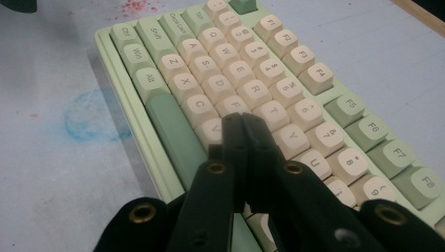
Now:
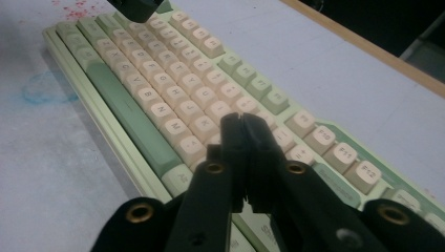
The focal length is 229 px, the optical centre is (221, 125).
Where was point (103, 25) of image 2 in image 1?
[169, 31]
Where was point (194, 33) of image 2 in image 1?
[293, 52]
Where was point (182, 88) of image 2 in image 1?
hidden
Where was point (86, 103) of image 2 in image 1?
[144, 156]
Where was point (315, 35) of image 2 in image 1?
[433, 49]
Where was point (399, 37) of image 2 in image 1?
out of view
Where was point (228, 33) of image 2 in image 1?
[318, 41]
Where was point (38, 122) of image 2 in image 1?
[81, 170]
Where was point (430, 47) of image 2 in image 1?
out of view
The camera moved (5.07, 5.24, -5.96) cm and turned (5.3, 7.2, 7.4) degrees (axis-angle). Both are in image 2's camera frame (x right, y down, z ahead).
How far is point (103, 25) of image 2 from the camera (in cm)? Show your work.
In image 1: (169, 31)
Lens distortion: small
Without the rotation = (169, 31) rotated by (-5.3, -7.2, -7.4) degrees = (129, 61)
Shift in y = 61 − 25 = 36 px
Pixels from centre = 61 − 125 = -64 px
Depth = (focal length × move down − pixels from centre × move ahead) ÷ shift = (229 × 5.24 − (-64) × (-5.96)) ÷ 36 = (1199.96 − 381.44) ÷ 36 = 818.52 ÷ 36 = 22.7 cm
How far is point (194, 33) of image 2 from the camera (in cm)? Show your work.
In image 1: (293, 52)
Lens distortion: small
Without the rotation = (293, 52) rotated by (-5.3, -7.2, -7.4) degrees = (253, 70)
Shift in x = 253 − 194 = 59 px
Pixels from centre = 253 − 221 = 32 px
Depth = (focal length × move right − pixels from centre × move ahead) ÷ shift = (229 × 5.07 − 32 × (-5.96)) ÷ 59 = (1161.03 − (-190.72)) ÷ 59 = 1351.75 ÷ 59 = 22.9 cm
